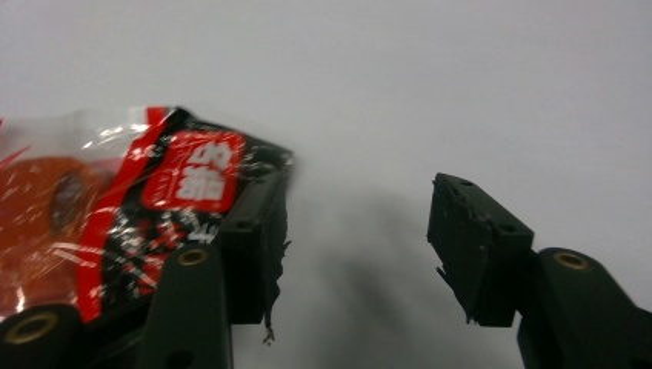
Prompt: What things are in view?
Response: A plastic food packet with a brown item inside and a black two-fingered gripper are in view over a pale surface.

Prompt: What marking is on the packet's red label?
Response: The red label has white Asian-style characters printed on it.

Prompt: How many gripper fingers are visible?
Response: Two.

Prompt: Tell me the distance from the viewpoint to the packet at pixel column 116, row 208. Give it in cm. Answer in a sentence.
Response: Its depth is about 11.8 cm.

